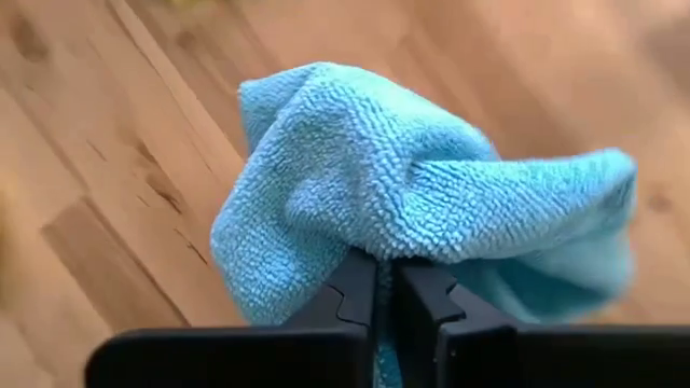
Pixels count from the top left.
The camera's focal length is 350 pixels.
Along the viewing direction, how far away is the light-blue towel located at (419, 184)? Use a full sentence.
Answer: The camera is separated from the light-blue towel located at (419, 184) by 9.7 cm.
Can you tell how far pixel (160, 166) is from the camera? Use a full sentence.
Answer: In this image, the depth of pixel (160, 166) is roughly 21.5 cm.
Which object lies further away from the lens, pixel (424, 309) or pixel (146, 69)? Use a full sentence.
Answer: Between pixel (424, 309) and pixel (146, 69), the one lying at greater depth is pixel (146, 69).
